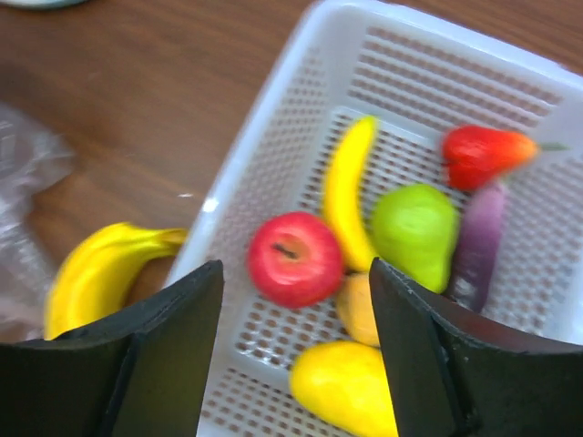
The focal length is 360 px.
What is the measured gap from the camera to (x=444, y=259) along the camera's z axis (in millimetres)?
283

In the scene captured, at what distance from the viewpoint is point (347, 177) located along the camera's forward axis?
324mm

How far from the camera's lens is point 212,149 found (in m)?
0.366

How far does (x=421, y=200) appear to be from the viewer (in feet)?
0.919

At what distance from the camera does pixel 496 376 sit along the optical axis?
5.5cm

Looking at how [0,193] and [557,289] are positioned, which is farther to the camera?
[0,193]

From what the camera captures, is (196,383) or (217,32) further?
(217,32)

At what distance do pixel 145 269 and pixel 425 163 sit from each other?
294 mm

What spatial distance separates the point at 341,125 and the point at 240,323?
0.721ft

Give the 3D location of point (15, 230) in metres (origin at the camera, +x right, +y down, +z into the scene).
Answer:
(-0.269, 0.006, 0.336)

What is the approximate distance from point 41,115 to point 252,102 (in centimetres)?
22.1

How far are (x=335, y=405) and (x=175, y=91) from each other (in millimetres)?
338

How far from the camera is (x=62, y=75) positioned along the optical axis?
382mm

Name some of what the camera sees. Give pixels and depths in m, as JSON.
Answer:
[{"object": "white basket", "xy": [273, 118], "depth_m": 0.272}]

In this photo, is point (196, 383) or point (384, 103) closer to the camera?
point (196, 383)

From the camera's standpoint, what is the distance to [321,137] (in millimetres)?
358

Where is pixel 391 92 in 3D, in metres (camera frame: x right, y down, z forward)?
(0.087, -0.125, 0.337)

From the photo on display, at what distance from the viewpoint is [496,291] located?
29.8 cm
